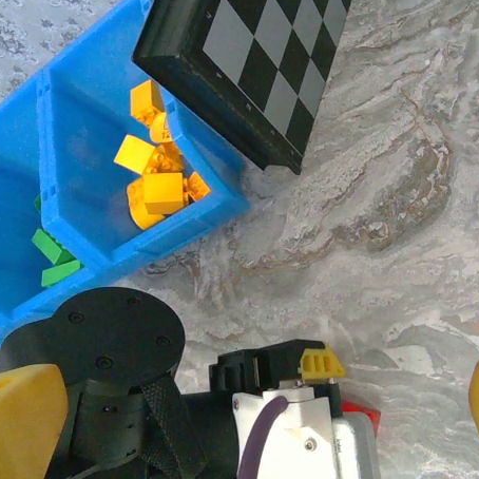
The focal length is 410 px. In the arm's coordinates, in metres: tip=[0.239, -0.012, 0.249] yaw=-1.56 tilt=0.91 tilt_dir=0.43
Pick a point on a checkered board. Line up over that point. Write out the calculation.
Checkered board: at (273, 24)
Spot straight below the gripper: (426, 380)
Error right in the image ≈ -0.058 m
Error up in the image ≈ 0.257 m
Image right, in the arm's axes = (cos(yaw), sin(yaw)) = (cos(-1.56), sin(-1.56)) = (0.011, -1.000)
Image up, in the arm's axes = (-sin(yaw), cos(yaw)) = (1.000, 0.011)
Move = error right × image right + error up × image up = -0.058 × (0.011, -1.000) + 0.257 × (1.000, 0.011) = (0.256, 0.061) m
Goal = tip + move = (0.239, -0.012) + (0.256, 0.061) = (0.495, 0.049) m
Length of the move = √(0.256² + 0.061²) = 0.263 m
Lined up before the move (within 0.02 m)? 0.263 ≥ 0.02, so no
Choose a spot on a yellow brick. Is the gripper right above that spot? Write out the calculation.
Yellow brick: at (165, 196)
Spot straight below the gripper: (426, 380)
Error right in the image ≈ -0.216 m
Error up in the image ≈ 0.175 m
Image right, in the arm's axes = (cos(yaw), sin(yaw)) = (cos(-1.56), sin(-1.56)) = (0.011, -1.000)
Image up, in the arm's axes = (-sin(yaw), cos(yaw)) = (1.000, 0.011)
Move = error right × image right + error up × image up = -0.216 × (0.011, -1.000) + 0.175 × (1.000, 0.011) = (0.173, 0.218) m
Goal = tip + move = (0.239, -0.012) + (0.173, 0.218) = (0.412, 0.206) m
Length of the move = √(0.173² + 0.218²) = 0.278 m
Lined up (within 0.02 m)? 0.278 ≥ 0.02, so no
